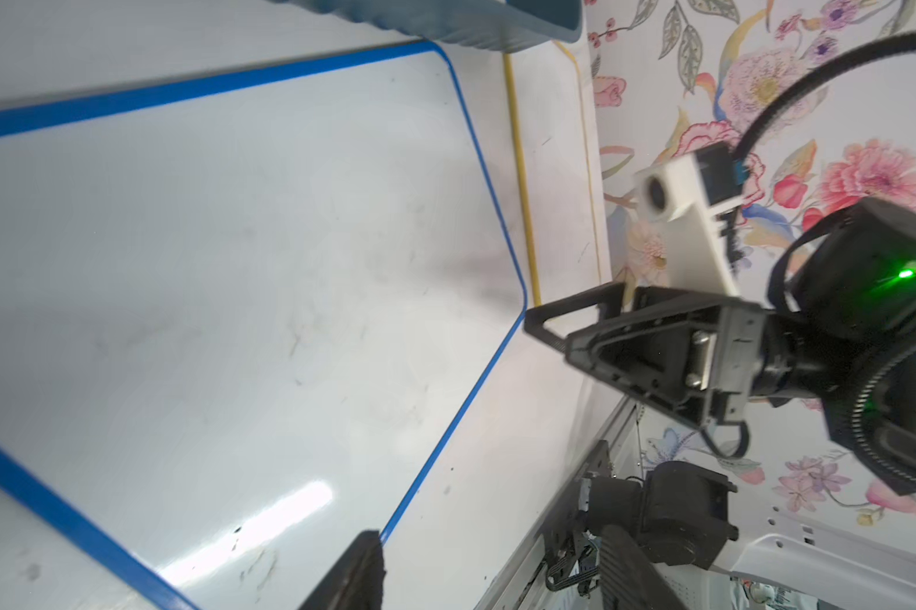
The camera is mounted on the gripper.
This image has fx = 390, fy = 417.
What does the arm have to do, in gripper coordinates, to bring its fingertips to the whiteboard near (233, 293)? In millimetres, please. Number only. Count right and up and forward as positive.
(-106, 29, 85)
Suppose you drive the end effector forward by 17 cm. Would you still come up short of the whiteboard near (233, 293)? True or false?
False
